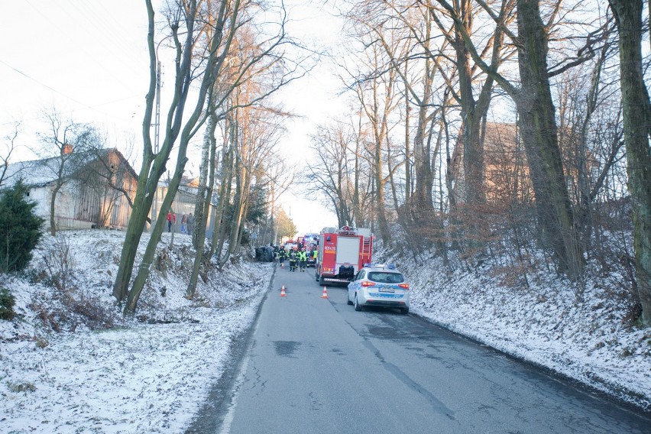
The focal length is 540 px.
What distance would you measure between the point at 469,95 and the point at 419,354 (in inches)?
527

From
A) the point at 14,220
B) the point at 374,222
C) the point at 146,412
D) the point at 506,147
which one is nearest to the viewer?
the point at 146,412

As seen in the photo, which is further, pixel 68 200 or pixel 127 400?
pixel 68 200

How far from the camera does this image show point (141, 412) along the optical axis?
6.19m

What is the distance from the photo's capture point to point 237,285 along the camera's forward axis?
31.4m

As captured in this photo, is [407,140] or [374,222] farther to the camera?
[374,222]

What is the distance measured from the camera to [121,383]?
24.0 feet

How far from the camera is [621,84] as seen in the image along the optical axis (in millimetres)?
10367

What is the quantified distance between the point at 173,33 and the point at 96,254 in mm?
8172

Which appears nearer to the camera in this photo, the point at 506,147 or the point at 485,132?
the point at 506,147

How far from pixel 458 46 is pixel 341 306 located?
10896 mm

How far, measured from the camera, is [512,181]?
16297 millimetres

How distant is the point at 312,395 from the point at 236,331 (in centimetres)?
588

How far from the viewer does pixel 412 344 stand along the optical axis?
11.9m

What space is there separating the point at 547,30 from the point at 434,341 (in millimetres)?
9378

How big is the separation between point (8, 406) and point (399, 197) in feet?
126

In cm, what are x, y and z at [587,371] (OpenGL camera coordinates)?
(429, -254, -886)

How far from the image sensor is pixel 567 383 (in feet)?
27.8

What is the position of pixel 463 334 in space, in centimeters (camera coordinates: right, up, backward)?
(351, -298, -1374)

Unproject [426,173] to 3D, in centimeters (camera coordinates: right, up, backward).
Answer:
(482, 205, -2570)

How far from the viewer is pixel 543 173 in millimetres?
13594

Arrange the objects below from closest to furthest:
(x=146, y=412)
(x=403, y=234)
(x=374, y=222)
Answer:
(x=146, y=412) → (x=403, y=234) → (x=374, y=222)

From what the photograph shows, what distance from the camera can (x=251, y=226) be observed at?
209ft
